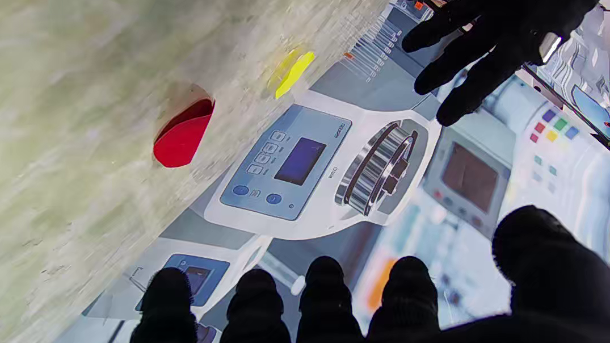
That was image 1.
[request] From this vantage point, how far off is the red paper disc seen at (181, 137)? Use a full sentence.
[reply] Judging by eye, the red paper disc seen at (181, 137) is 0.27 m from the camera.
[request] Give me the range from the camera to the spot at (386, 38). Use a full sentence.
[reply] The estimated depth of the spot at (386, 38) from the camera is 1.03 m.
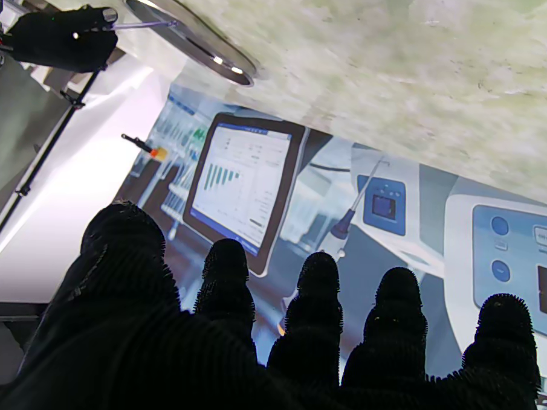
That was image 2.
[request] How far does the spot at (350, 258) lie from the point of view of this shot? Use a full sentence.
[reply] The z-distance from the camera to the spot at (350, 258) is 0.61 m.
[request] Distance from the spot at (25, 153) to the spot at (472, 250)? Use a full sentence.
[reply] distance from the spot at (472, 250) to the spot at (25, 153) is roughly 1.53 m
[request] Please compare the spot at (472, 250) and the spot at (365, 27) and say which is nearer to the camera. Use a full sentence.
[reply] Comparing the spot at (472, 250) and the spot at (365, 27), the smaller distance from the camera belongs to the spot at (365, 27).
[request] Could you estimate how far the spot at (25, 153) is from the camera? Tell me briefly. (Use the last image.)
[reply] The spot at (25, 153) is at a depth of 1.33 m.
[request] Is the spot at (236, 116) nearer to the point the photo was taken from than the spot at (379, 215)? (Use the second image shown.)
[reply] No.
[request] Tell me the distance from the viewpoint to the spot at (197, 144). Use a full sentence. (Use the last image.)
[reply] The estimated depth of the spot at (197, 144) from the camera is 1.03 m.
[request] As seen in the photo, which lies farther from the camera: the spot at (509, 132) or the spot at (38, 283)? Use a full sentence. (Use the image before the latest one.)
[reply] Between the spot at (509, 132) and the spot at (38, 283), the one lying at greater depth is the spot at (509, 132).
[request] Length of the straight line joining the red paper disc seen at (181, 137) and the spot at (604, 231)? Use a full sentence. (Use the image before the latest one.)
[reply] Measured point to point, the red paper disc seen at (181, 137) and the spot at (604, 231) are 1.27 m apart.
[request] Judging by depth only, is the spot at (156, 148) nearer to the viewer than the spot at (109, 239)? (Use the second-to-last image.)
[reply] Yes.
